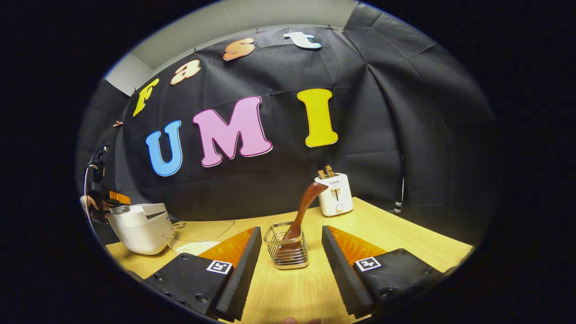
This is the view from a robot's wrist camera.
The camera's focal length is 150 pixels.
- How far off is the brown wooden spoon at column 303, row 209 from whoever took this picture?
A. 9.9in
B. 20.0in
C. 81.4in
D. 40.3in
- A
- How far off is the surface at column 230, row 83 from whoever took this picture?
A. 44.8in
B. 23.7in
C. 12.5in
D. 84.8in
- B
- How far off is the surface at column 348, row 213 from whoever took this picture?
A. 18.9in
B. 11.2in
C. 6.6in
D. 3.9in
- A
